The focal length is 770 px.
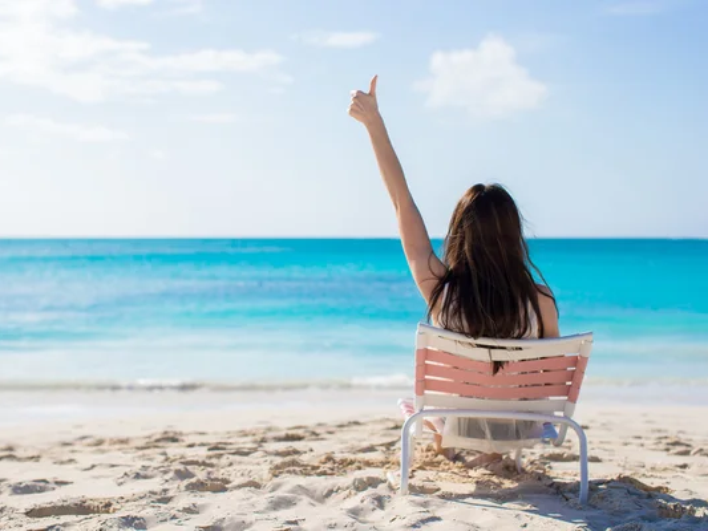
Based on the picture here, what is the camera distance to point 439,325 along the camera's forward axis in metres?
3.44

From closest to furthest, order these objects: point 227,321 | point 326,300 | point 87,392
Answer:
point 87,392
point 227,321
point 326,300

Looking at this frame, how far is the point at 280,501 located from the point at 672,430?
4.11 metres

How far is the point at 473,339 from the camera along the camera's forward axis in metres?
3.18

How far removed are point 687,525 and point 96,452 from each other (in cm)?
379

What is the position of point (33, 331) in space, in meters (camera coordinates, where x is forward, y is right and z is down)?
(16.24, -6.78, 1.39)

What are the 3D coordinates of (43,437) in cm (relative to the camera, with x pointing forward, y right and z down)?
(603, -244, 135)

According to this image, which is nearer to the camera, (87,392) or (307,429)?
(307,429)

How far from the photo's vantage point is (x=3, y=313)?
20.5 metres

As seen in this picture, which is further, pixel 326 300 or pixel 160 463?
pixel 326 300

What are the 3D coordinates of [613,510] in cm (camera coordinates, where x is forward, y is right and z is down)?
(330, 111, 105)

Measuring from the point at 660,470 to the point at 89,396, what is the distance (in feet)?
20.6

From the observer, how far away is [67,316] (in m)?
19.7

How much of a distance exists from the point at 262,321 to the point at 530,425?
50.5ft

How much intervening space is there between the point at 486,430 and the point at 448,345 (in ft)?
1.82

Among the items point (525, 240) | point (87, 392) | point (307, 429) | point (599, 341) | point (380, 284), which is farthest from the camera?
point (380, 284)

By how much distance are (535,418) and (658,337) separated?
44.5 feet

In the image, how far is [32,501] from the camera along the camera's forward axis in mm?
3721

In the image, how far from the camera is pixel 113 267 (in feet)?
144

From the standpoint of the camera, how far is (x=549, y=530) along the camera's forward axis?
9.81 ft

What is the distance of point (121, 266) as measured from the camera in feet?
148

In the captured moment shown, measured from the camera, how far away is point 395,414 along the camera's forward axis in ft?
23.6
